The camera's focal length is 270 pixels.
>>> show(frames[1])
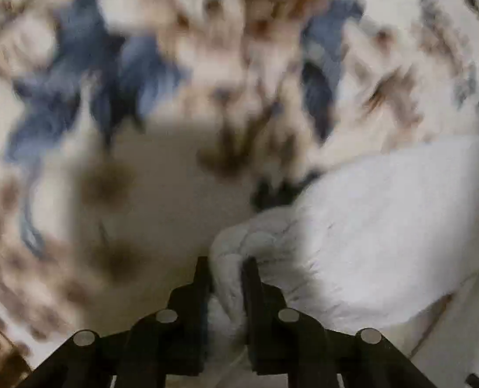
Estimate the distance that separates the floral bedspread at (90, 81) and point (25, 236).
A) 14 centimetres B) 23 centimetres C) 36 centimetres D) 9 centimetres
D) 9 centimetres
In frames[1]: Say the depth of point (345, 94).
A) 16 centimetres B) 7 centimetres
A) 16 centimetres
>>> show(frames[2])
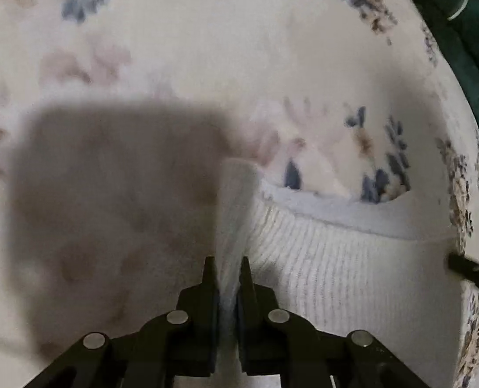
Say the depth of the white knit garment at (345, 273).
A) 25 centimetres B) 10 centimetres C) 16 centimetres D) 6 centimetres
C) 16 centimetres
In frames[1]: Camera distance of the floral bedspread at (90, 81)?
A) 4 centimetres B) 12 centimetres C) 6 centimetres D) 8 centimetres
B) 12 centimetres
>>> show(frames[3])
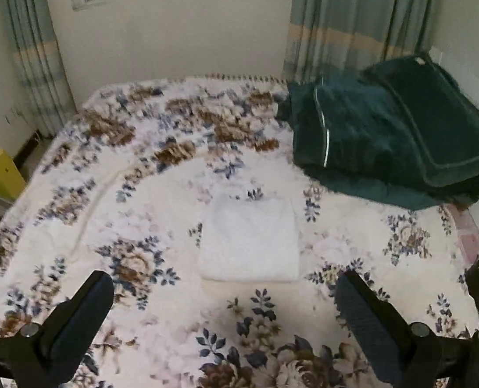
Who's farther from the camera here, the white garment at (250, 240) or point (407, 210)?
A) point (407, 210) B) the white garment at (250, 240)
A) point (407, 210)
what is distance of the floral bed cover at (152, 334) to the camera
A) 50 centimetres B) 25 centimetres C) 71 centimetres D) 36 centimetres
A) 50 centimetres
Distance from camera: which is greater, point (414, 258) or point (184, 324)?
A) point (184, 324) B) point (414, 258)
B) point (414, 258)
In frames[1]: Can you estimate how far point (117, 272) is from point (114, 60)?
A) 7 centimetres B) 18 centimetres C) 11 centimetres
C) 11 centimetres
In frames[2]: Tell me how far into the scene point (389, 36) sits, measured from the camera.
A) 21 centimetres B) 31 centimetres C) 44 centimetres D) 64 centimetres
B) 31 centimetres
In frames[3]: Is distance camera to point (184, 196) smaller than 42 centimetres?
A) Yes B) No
B) No
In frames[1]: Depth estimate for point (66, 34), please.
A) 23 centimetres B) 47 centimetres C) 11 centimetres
C) 11 centimetres
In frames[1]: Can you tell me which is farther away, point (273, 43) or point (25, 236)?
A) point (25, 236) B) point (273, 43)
B) point (273, 43)
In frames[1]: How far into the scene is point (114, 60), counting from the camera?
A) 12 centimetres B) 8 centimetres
A) 12 centimetres
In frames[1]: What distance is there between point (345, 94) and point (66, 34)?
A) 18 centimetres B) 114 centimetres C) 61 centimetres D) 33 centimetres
A) 18 centimetres
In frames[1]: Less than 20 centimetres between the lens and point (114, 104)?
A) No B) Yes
B) Yes
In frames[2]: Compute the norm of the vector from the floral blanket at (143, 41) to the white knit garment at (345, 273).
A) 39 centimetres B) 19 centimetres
B) 19 centimetres
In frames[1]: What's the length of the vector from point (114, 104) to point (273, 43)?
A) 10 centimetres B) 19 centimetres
A) 10 centimetres
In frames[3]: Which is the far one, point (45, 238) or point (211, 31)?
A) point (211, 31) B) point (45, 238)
A) point (211, 31)
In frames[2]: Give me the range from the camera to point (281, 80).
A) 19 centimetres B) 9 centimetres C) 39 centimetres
A) 19 centimetres
